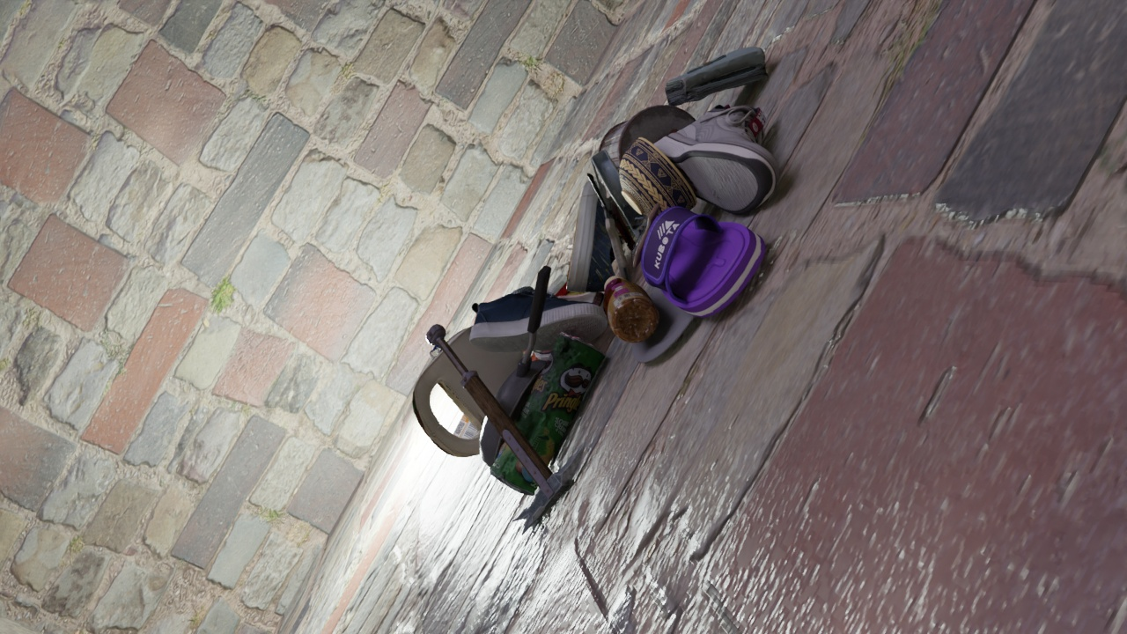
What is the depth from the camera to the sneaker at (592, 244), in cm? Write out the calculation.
Opposite edges: (591, 183), (573, 292)
True size parallel to the image plane ≈ 17.1 cm
Apparent size = √((591 - 573)² + (292 - 183)²) = 110 px
Focal length ≈ 810 px
Distance = focal length × true size / apparent size = 810 × 17.1 / 110 = 125.9 cm
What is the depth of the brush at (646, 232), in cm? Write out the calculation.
Opposite edges: (661, 205), (631, 265)
True size parallel to the image plane ≈ 7.9 cm
Apparent size = √((661 - 631)² + (265 - 205)²) = 67 px
Distance = focal length × true size / apparent size = 810 × 7.9 / 67 = 95.5 cm
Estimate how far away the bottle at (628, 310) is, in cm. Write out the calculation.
Opposite edges: (628, 280), (628, 342)
True size parallel to the image plane ≈ 8.0 cm
Apparent size = 342 - 280 = 62 px
Distance = focal length × true size / apparent size = 810 × 8.0 / 62 = 104.5 cm
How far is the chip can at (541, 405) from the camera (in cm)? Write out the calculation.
Opposite edges: (585, 343), (509, 487)
True size parallel to the image plane ≈ 22.5 cm
Apparent size = √((585 - 509)² + (487 - 343)²) = 163 px
Distance = focal length × true size / apparent size = 810 × 22.5 / 163 = 111.8 cm
